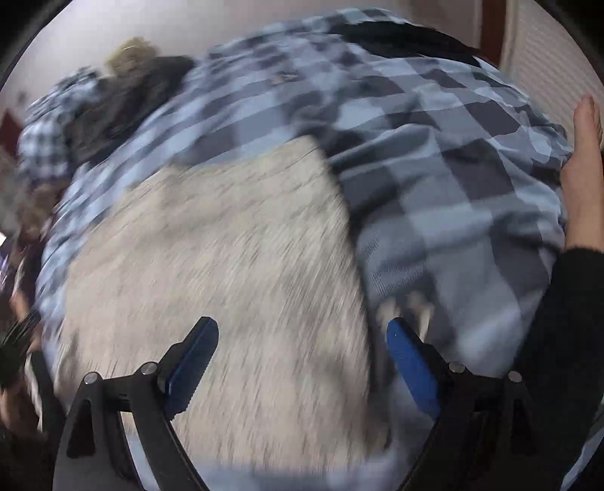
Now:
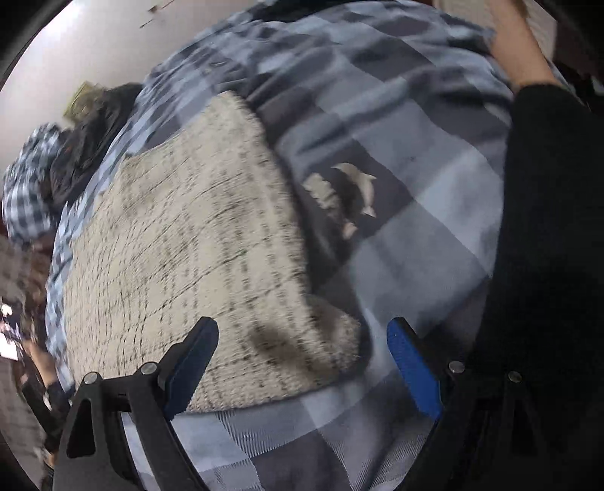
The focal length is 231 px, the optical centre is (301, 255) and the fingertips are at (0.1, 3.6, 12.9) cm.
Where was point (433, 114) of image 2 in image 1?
[497, 252]
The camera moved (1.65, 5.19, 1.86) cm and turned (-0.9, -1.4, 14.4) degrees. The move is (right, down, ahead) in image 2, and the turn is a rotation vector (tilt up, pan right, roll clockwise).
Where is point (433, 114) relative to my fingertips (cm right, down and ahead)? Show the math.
In image 1: (497, 252)
Lens distortion: too large to triangulate
Depth ≈ 14.2 cm
Right of the camera ≈ 11.0 cm
Down from the camera ≈ -11.8 cm
Offset = (right, down, depth) − fingertips = (11.0, -11.8, 14.2) − (0.1, 3.6, 12.9) = (10.9, -15.4, 1.3) cm
Between the fingers? no
